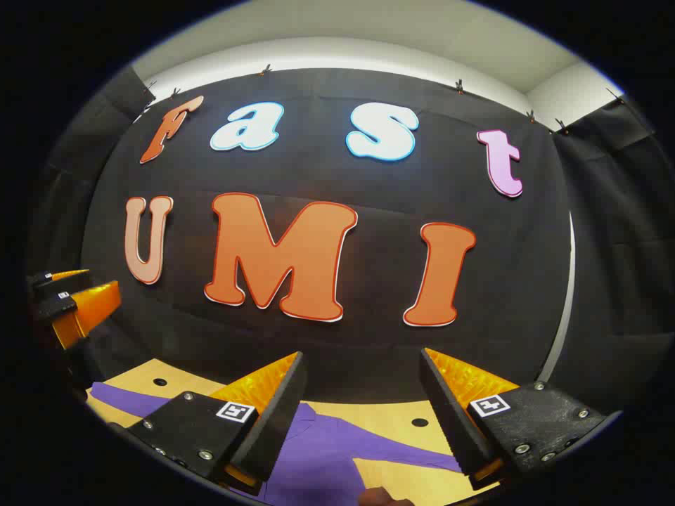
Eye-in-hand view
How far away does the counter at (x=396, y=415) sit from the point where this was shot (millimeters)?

513 millimeters.

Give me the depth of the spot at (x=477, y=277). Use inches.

20.3 inches.

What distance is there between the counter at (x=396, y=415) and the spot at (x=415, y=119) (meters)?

1.010 meters.

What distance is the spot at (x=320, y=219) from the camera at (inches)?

19.0 inches.

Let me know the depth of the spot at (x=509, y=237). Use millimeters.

510 millimeters.

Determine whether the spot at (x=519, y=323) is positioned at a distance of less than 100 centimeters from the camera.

Yes.

